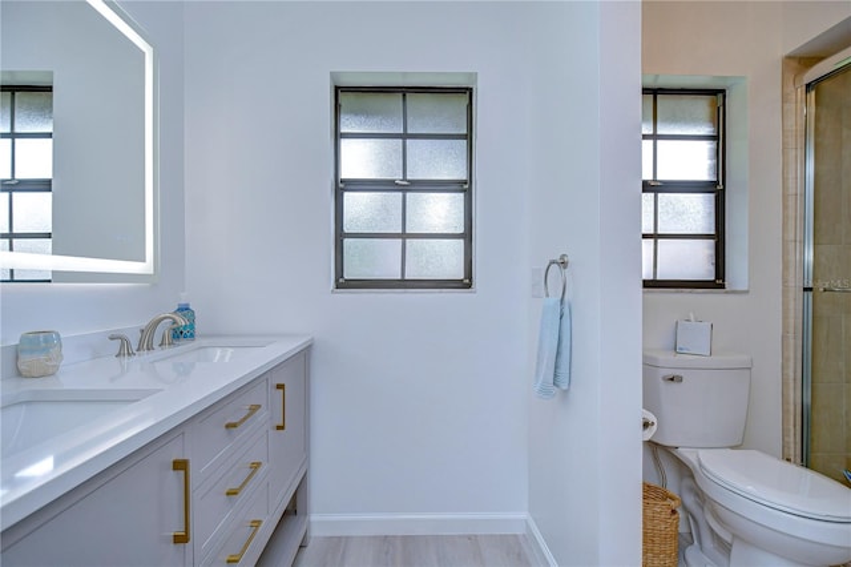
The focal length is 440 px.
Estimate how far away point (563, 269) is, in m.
1.586
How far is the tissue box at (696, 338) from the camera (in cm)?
187.6
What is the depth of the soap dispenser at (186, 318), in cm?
184.3
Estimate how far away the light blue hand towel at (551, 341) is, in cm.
151.9
